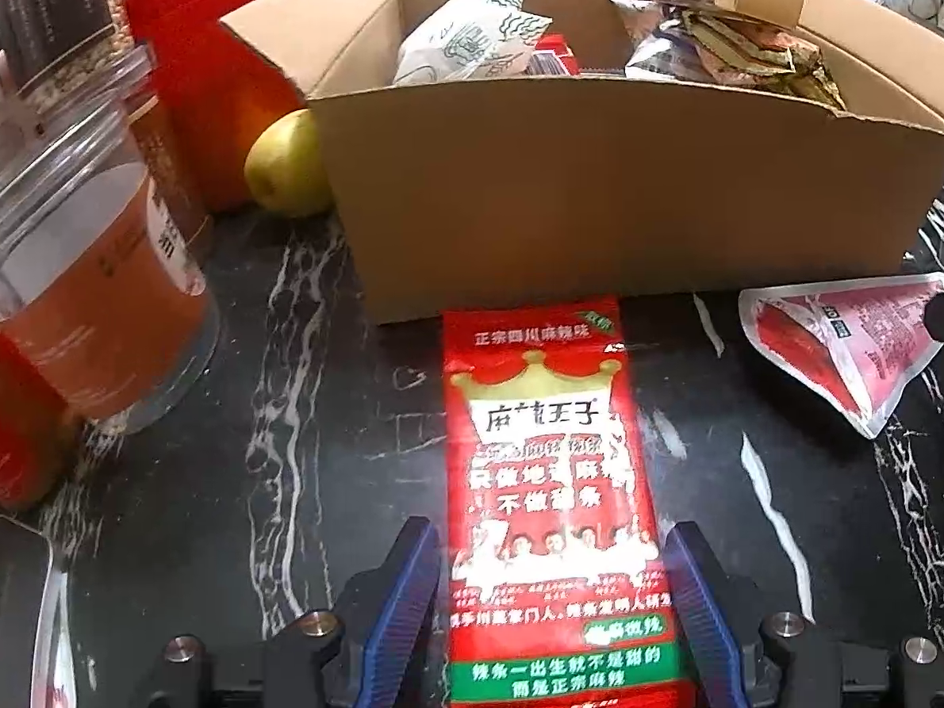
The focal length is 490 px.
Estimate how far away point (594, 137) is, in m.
0.114
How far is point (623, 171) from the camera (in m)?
0.125
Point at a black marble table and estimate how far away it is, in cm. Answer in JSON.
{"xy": [294, 420], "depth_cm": 14.7}
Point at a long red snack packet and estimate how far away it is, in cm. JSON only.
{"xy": [557, 522], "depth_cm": 11.9}
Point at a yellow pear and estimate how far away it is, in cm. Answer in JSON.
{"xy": [291, 164], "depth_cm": 17.3}
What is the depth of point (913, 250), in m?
0.211
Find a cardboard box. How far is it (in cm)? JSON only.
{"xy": [653, 181], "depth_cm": 12.9}
